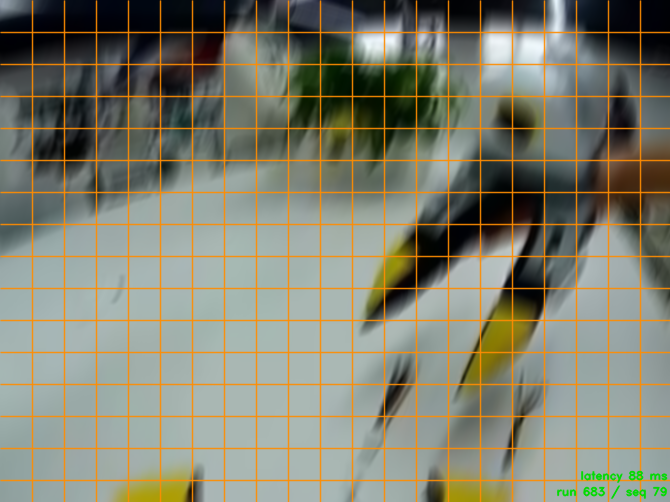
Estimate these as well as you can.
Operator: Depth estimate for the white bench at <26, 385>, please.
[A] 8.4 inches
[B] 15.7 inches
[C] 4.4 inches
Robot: [A] 8.4 inches
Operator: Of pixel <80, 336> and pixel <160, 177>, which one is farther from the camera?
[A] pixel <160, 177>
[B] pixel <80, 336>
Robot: [A] pixel <160, 177>
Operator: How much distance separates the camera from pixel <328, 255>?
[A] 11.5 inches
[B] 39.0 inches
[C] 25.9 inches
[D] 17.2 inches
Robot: [D] 17.2 inches
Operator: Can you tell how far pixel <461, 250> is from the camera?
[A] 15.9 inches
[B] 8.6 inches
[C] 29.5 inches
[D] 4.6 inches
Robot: [B] 8.6 inches
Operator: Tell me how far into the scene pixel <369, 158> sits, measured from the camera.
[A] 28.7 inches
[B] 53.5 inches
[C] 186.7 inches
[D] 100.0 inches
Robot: [A] 28.7 inches
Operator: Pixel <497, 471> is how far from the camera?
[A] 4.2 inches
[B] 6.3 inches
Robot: [B] 6.3 inches
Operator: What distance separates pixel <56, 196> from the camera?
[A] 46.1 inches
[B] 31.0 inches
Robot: [B] 31.0 inches
